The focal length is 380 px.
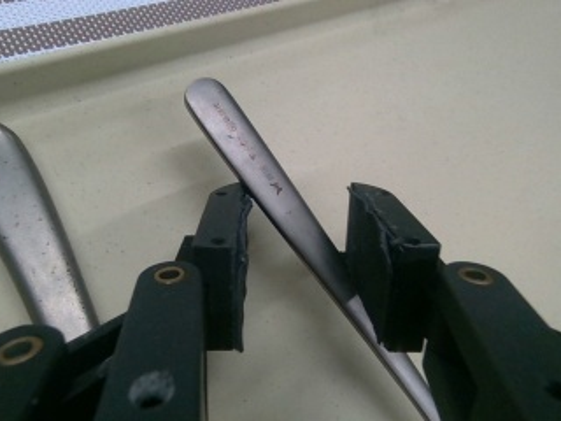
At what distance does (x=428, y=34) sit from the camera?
0.610 feet

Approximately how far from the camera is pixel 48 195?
0.10 meters

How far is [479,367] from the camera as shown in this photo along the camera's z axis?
0.06 metres

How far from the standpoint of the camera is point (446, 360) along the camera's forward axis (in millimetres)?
70

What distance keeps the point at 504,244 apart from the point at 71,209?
0.15 meters

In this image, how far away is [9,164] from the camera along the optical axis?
93 mm

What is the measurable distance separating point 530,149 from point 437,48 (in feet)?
0.21

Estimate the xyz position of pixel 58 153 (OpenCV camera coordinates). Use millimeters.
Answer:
(-63, -16, 104)

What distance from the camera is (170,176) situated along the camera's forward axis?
0.11m

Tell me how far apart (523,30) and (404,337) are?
0.22 meters

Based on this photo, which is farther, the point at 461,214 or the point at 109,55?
the point at 461,214

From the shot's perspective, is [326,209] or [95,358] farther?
[326,209]

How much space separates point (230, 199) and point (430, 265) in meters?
0.04

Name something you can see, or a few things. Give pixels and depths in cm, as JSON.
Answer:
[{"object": "handle", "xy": [274, 186], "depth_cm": 9.2}, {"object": "tray", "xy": [456, 106], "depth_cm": 17.1}]

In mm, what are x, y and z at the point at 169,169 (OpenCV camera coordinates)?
(-34, -13, 114)

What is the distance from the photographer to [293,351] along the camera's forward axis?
0.343 feet

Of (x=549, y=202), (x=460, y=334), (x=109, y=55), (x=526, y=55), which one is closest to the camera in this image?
(x=460, y=334)

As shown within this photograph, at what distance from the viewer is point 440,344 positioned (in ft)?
0.24
